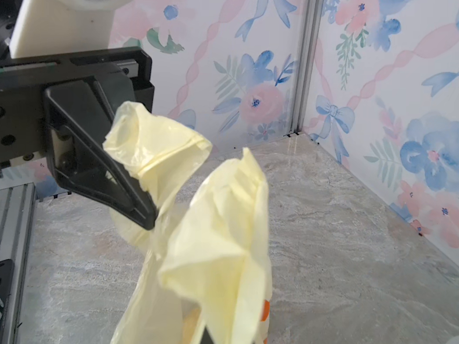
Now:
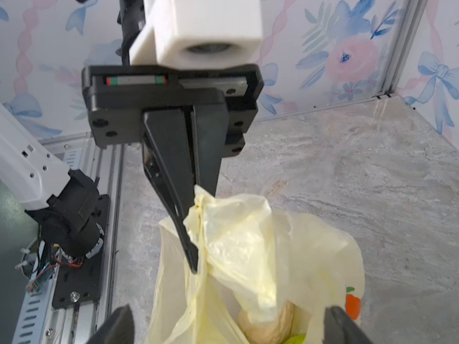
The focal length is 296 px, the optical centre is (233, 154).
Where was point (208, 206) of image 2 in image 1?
moved
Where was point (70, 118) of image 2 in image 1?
out of view
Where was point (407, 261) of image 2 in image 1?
[320, 282]
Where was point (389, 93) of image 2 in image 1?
[297, 131]
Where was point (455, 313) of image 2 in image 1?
[362, 323]
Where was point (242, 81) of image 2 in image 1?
moved
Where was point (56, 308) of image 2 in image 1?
out of view
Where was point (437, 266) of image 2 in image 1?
[345, 282]
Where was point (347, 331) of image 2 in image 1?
on the gripper
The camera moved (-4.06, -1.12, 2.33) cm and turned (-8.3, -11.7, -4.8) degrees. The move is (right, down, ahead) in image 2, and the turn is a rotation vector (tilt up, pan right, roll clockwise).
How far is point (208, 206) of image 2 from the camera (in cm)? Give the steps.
Match in image 1: it moved, so can't triangulate
Estimated depth: about 12.9 cm
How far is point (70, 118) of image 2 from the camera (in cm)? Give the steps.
Match in image 1: out of view, so can't triangulate
Estimated depth: about 70.5 cm
